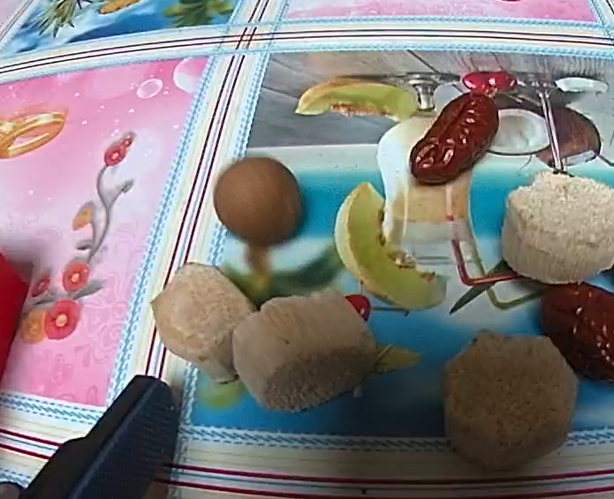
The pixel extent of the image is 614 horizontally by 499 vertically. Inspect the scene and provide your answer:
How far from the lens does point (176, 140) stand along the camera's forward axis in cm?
16.7

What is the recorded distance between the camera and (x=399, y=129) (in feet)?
0.512

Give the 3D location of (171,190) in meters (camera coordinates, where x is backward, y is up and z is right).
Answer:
(-0.156, 0.017, -0.040)

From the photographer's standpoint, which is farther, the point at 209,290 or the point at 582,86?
the point at 582,86

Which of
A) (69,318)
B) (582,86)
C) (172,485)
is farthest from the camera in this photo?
(582,86)

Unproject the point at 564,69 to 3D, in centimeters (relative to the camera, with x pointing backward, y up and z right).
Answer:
(-16.3, 6.2, 8.6)

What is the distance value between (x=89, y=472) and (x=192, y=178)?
9.5cm

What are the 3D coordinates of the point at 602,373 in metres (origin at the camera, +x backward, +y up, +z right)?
(-0.100, -0.027, 0.061)

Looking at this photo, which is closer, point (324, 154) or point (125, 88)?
point (324, 154)

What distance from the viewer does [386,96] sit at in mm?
165

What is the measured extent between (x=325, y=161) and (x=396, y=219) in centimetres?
2.9

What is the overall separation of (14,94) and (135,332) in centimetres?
13.6

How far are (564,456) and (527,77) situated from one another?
121 millimetres

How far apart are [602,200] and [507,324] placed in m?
0.036

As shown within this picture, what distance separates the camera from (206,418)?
11.7cm

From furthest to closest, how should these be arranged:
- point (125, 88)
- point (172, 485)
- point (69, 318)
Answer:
point (125, 88) → point (69, 318) → point (172, 485)

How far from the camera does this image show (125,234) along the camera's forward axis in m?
0.150

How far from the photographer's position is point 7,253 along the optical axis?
0.153m

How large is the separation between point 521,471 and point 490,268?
0.050 metres

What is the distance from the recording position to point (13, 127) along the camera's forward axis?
0.616 ft

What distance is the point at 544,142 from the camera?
14.7cm

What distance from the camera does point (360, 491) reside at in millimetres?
103

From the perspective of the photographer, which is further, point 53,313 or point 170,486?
point 53,313
